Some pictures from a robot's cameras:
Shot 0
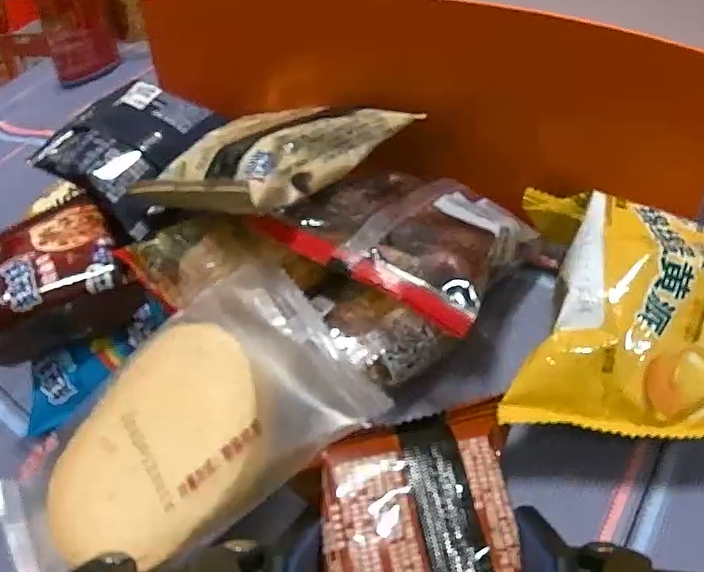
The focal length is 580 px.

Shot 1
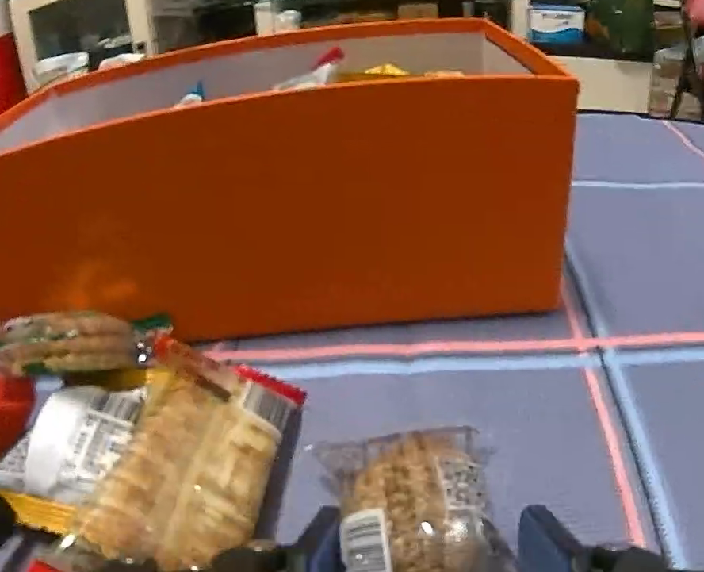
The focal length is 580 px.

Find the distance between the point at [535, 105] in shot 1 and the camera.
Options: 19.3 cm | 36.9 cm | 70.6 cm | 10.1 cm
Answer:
19.3 cm
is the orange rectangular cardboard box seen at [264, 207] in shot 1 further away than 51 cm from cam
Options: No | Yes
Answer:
No
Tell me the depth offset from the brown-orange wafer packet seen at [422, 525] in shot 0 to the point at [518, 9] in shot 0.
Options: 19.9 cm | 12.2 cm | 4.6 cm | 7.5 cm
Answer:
7.5 cm
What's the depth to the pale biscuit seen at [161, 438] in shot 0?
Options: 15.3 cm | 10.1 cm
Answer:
15.3 cm
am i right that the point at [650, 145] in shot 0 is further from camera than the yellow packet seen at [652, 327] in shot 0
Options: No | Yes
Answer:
Yes
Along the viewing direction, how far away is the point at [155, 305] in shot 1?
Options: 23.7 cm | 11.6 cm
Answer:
23.7 cm
